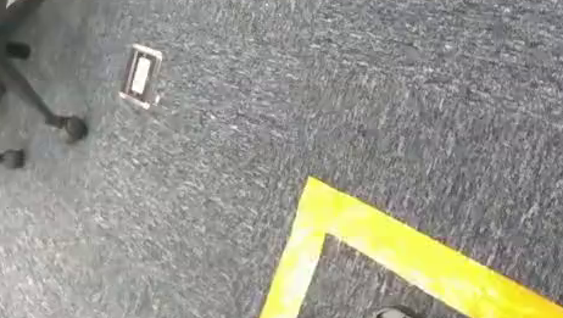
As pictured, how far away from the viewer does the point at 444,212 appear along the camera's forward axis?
44.2 centimetres

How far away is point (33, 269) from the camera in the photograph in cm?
87.8

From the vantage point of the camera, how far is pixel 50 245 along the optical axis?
84.7cm

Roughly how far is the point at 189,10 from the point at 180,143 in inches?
6.72

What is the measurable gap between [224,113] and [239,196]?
0.098 m

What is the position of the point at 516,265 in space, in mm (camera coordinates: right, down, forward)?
(177, 80, 404)

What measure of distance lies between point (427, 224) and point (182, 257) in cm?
32.1

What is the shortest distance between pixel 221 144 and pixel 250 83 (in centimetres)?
8.1

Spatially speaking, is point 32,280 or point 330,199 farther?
point 32,280

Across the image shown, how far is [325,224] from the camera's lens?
515 mm

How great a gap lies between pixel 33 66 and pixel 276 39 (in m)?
0.558

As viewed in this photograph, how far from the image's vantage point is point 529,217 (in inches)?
15.71

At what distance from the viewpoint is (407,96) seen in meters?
0.465

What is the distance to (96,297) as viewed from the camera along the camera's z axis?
75.8 centimetres

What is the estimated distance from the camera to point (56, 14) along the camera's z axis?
87.0 cm

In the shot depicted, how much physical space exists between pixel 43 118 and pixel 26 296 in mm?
312

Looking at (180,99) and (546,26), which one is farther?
(180,99)

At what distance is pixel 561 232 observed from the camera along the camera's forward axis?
1.264ft

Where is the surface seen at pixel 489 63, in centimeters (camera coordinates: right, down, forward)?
(16.8, -7.7, 42.1)

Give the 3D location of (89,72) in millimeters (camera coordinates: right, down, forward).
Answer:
(-299, -135, 796)

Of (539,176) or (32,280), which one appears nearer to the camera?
(539,176)
